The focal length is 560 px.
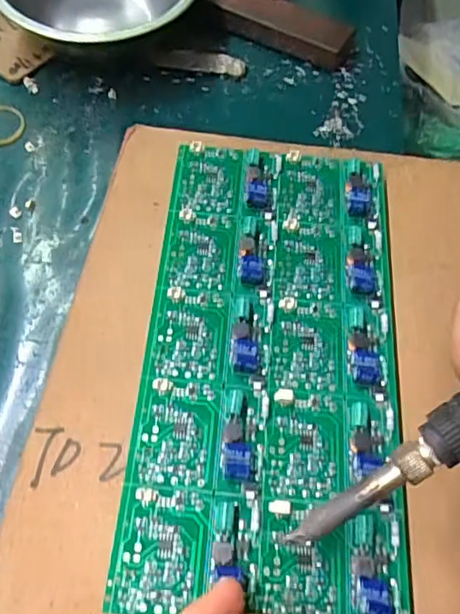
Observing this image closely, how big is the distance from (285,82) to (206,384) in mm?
232

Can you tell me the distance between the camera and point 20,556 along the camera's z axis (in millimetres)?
198

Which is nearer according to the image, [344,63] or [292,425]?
[292,425]

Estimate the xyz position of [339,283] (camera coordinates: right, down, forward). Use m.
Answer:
(0.050, -0.010, 0.259)

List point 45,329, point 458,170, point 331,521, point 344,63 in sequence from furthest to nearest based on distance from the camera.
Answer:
point 344,63, point 458,170, point 45,329, point 331,521

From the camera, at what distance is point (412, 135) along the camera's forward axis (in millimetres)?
646

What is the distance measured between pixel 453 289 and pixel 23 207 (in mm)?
227

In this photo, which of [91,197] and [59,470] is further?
[91,197]

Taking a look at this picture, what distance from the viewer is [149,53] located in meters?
0.376

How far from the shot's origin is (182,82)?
0.375 metres

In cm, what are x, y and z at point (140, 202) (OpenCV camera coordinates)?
(-4.6, -5.3, 29.2)

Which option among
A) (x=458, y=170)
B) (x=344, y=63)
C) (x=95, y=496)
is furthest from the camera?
(x=344, y=63)

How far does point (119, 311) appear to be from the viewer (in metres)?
0.262

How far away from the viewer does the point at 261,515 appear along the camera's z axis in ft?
0.660

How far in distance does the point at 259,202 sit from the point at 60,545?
0.581ft

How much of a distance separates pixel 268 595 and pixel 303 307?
0.120 meters

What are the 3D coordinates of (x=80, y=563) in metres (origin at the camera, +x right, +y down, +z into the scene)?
(-0.056, 0.095, 0.198)

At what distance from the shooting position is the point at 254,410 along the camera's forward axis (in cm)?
22.3

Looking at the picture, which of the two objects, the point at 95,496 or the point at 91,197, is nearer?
the point at 95,496

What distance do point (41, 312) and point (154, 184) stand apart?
0.290 feet

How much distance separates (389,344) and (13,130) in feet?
0.830

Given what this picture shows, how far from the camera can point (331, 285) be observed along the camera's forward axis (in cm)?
25.8

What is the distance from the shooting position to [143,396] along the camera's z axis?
22.5 cm
